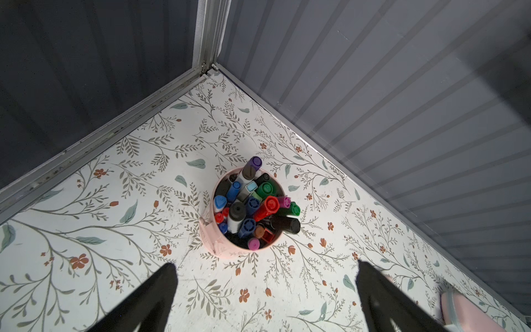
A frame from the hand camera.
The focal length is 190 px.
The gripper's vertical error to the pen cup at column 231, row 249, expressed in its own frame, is 8.3 cm down.
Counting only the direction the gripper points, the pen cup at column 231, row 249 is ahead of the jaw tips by 8.3 cm.
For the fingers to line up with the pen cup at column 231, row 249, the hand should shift 3.8 cm to the left.
